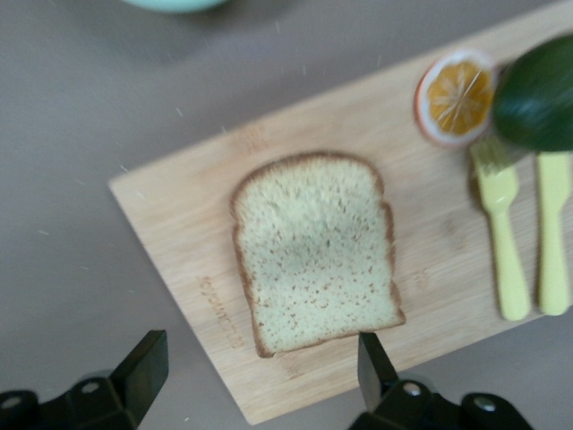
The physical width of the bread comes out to 11 cm.
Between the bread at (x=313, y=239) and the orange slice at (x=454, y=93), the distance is 13 cm.
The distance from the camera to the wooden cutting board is 23 cm.
